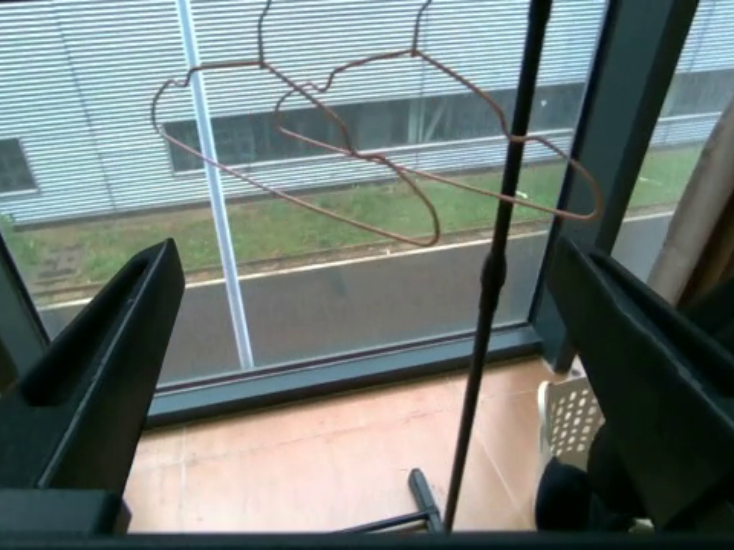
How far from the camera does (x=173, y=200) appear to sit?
110.5cm

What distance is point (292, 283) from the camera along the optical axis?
1.326m

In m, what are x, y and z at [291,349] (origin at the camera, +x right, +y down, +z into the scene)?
(-0.226, 0.216, 1.461)

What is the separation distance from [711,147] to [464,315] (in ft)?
2.569

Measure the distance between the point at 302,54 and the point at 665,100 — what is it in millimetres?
894

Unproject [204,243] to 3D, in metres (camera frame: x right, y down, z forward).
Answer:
(-0.397, -0.078, 1.187)

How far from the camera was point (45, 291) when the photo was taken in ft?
3.742

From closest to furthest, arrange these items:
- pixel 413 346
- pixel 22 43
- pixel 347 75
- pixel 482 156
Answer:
pixel 22 43
pixel 347 75
pixel 482 156
pixel 413 346

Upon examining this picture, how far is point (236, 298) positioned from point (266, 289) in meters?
0.084

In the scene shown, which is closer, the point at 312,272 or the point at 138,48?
the point at 138,48

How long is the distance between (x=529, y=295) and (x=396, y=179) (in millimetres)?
655

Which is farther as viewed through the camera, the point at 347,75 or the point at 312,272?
the point at 312,272

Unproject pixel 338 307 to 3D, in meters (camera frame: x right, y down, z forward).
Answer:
(-0.084, 0.091, 1.421)

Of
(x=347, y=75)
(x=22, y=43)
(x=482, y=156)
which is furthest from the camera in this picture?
(x=482, y=156)

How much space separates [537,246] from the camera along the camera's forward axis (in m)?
1.499

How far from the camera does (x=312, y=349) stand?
4.870 ft

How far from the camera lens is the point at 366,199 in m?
1.241

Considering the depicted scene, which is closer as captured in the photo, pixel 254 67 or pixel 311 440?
pixel 254 67

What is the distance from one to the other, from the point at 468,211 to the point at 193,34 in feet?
2.596

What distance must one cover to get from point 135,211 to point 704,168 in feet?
4.734

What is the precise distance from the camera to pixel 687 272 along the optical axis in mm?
1364

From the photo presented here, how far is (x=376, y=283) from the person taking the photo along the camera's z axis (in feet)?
4.613

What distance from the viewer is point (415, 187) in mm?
1238
